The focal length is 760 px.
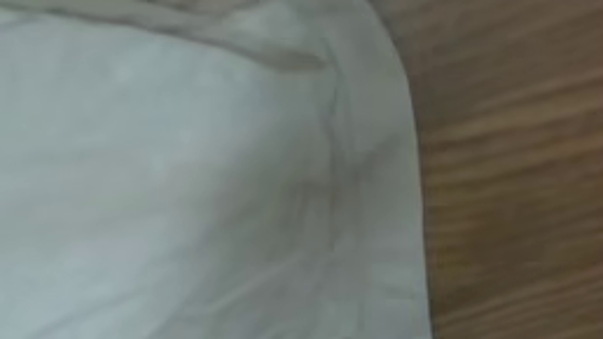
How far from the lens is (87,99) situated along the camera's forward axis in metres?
0.335

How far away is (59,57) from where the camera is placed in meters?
0.333

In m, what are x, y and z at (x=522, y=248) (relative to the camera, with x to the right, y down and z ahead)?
(0.091, 0.035, 0.346)

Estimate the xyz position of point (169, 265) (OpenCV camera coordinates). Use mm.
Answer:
(-61, 44, 345)

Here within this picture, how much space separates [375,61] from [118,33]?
0.364 feet

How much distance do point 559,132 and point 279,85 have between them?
0.115 m

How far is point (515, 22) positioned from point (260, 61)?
10.3 centimetres

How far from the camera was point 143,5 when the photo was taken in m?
0.331

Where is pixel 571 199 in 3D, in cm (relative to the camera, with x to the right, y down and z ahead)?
(10.9, 1.4, 34.4)

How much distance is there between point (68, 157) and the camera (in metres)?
0.338

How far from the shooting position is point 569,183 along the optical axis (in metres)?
0.343

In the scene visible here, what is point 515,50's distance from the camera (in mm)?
336

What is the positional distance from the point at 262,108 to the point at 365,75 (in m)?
0.045

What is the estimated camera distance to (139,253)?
34.4 centimetres

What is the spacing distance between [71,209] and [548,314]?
215 mm

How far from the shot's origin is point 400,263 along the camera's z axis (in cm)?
34.6

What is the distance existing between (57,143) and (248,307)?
11.6 cm

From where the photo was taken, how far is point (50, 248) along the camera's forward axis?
1.125ft
